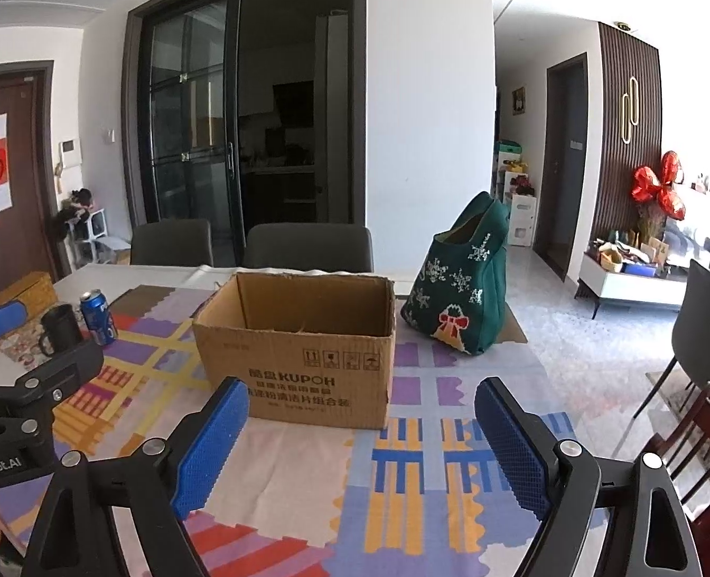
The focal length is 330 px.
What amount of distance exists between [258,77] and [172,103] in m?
1.980

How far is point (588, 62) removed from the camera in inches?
63.35

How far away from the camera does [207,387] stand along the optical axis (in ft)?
1.477

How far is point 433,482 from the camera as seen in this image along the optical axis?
31.0 cm

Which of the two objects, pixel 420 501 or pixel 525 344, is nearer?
pixel 420 501

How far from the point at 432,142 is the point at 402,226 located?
429 millimetres

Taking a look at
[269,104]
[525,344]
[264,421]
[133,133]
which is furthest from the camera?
[269,104]

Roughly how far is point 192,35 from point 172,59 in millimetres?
197

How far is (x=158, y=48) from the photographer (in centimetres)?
133.9

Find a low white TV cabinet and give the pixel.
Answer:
(627, 284)

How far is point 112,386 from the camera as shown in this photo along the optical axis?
16.69 inches

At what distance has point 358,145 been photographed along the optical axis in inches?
54.95

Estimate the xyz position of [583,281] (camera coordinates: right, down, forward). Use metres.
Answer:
(1.790, -0.055, 2.102)

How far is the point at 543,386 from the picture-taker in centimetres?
43.2

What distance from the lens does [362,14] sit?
1.099 m

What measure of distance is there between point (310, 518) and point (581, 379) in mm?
1710

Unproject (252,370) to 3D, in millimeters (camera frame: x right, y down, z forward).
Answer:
(-119, 94, 355)

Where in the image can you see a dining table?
(426, 495)

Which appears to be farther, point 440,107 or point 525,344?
point 440,107
